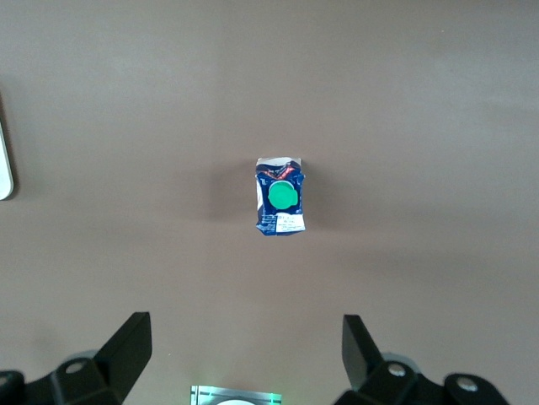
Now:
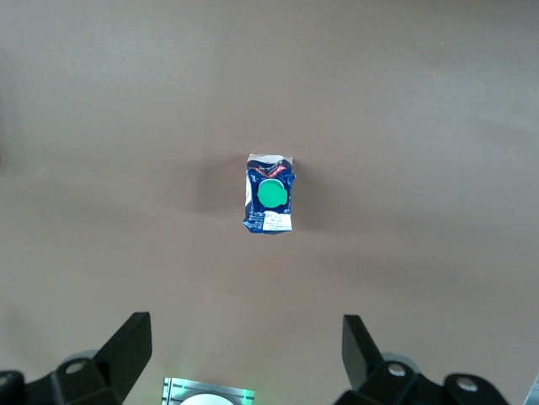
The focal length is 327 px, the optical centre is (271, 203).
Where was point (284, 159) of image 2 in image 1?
[292, 161]
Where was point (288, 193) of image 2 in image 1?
[298, 194]
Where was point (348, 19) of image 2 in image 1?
[344, 17]
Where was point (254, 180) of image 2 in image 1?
[264, 184]
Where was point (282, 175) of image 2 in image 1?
[291, 176]
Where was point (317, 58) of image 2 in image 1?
[317, 58]
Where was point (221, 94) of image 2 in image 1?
[226, 101]
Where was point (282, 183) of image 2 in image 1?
[292, 184]
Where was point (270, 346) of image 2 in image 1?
[293, 348]
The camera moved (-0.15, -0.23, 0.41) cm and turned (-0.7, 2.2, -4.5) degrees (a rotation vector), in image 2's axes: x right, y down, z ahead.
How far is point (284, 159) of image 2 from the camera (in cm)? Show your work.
Match in image 1: (292, 161)
Lens distortion: small
Without the rotation = (292, 161) rotated by (0.7, -2.2, 4.5) degrees = (283, 158)
Shift in x = 283 - 284 = -1 px, too small to triangulate
Estimated depth ≈ 46.1 cm
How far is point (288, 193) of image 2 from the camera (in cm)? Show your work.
Match in image 1: (298, 194)
Lens distortion: small
Without the rotation = (298, 194) rotated by (0.7, -2.2, 4.5) degrees = (286, 192)
Shift in x = 286 - 288 = -2 px, too small to triangulate
Estimated depth ≈ 38.9 cm
